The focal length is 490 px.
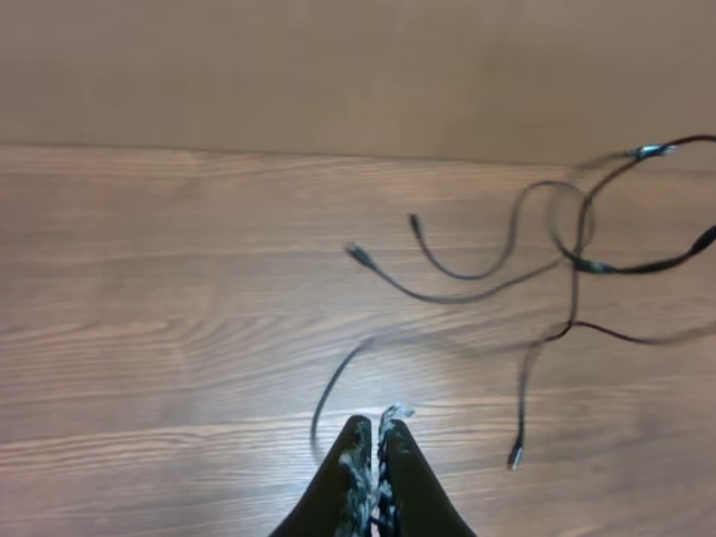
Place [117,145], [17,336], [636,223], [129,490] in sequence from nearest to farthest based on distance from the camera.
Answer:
[129,490]
[17,336]
[117,145]
[636,223]

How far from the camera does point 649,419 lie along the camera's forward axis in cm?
63.7

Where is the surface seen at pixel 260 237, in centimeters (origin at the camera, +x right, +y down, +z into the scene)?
(-12.9, -4.1, 65.5)

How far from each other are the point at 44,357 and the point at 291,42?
0.445 metres

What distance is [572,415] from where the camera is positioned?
0.620 meters

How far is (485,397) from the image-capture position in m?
0.611

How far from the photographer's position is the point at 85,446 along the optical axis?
1.668 ft

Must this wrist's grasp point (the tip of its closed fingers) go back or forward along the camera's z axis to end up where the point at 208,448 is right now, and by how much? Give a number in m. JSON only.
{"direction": "forward", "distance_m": 0.433}

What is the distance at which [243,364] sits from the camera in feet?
1.889

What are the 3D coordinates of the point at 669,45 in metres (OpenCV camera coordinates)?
(0.410, -0.294, 0.614)

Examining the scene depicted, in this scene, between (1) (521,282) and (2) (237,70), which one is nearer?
(2) (237,70)

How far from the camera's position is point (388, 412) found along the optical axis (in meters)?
0.571

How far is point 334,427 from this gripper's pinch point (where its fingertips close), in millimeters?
490

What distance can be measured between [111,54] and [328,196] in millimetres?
311

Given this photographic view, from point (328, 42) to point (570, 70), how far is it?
0.328m

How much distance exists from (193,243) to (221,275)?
58 mm

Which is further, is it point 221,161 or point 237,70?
point 221,161

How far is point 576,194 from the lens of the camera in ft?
2.625

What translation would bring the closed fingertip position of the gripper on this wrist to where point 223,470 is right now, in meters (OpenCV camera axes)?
(-0.147, 0.181, 0.426)

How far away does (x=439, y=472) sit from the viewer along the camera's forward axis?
55.9cm

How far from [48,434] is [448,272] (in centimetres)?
50.6

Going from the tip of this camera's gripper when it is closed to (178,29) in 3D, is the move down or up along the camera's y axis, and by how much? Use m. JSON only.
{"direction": "up", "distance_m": 0.293}

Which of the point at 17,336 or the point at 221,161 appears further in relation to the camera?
the point at 221,161

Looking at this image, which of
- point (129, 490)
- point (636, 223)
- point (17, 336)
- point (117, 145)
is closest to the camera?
point (129, 490)

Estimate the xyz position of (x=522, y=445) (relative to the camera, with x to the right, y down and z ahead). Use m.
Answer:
(0.205, 0.220, 0.591)

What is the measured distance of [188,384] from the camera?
0.554m

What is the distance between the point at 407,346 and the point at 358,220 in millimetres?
196
